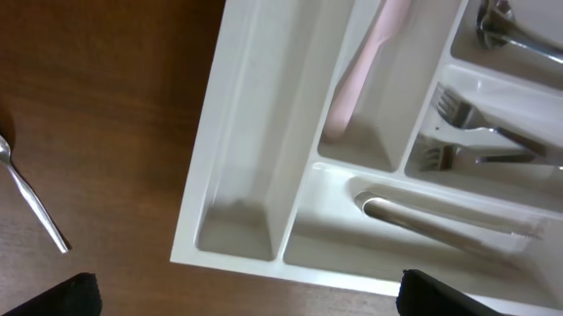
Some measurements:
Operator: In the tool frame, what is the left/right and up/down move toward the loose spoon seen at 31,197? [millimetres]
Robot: left by 202, down by 72
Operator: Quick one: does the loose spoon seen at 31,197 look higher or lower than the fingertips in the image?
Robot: higher
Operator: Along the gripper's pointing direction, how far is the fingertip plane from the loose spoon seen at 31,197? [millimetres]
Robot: 179
